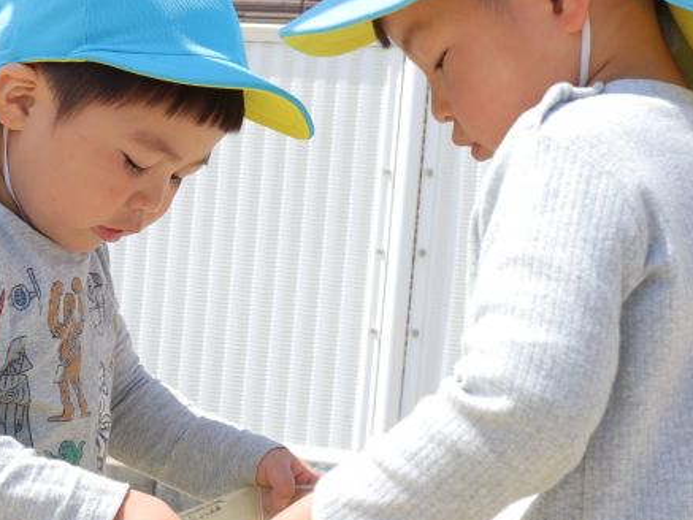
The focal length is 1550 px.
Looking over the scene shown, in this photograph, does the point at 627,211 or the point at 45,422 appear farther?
the point at 45,422

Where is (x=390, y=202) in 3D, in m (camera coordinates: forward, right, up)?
(5.47, 0.15, 0.20)

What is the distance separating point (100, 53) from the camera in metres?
1.73

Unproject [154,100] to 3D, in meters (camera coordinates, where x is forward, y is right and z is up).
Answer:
(1.78, -0.22, 0.18)

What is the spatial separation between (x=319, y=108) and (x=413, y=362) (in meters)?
0.98

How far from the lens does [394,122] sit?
5496 mm

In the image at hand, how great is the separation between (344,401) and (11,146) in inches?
147

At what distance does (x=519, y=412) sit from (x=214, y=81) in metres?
0.60

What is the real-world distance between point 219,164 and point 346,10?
162 inches

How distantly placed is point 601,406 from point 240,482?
2.68 feet

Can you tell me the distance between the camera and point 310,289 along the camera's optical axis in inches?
219

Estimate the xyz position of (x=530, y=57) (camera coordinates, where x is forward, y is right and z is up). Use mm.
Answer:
(1531, 180, 198)

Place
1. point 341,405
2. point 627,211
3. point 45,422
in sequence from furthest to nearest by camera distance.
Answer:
point 341,405, point 45,422, point 627,211

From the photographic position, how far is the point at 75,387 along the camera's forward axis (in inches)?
71.7

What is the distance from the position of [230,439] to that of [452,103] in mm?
693

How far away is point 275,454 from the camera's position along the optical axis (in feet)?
6.67

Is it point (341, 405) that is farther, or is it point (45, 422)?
point (341, 405)

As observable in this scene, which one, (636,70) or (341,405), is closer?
(636,70)

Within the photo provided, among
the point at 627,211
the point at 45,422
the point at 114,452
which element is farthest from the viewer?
the point at 114,452

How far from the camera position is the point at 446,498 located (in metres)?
1.32

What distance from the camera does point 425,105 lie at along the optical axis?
5.44 metres

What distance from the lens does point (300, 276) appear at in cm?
558

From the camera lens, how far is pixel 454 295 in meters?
5.38
